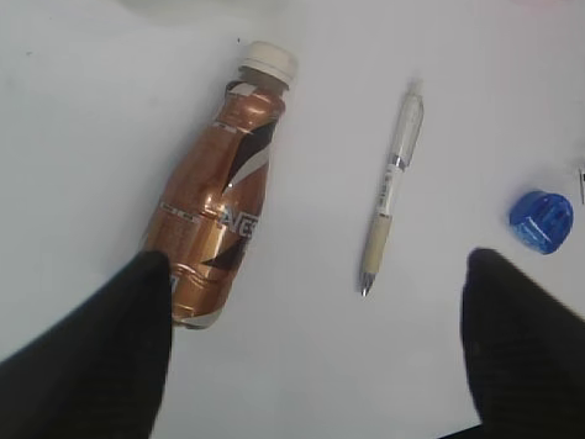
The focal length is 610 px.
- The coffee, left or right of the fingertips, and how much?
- The arm's lateral step to align the jaws with the coffee is 5.0cm left.
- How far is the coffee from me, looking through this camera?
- From the look of it, the coffee is 32.9cm from the camera.
